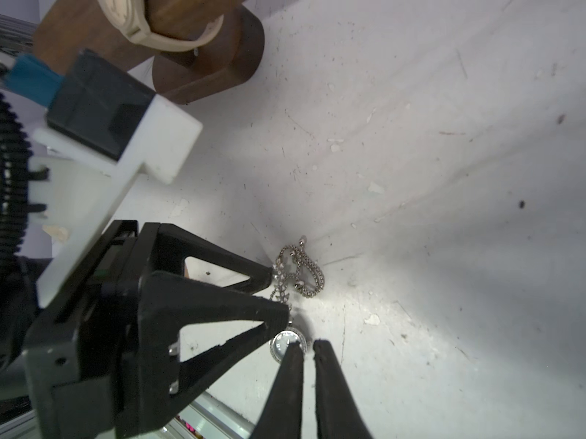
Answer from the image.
gripper pushed 10cm where it points... still short of the beige watch at (x=131, y=17)?
[a] Yes
[b] No
=> b
what's the in-plane offset to the beige watch at (x=131, y=17) from the tool tip's line
[a] 8.8cm to the left and 11.5cm down
[b] 8.8cm to the right and 11.5cm down
[c] 8.8cm to the right and 11.5cm up
[d] 8.8cm to the left and 11.5cm up
=> d
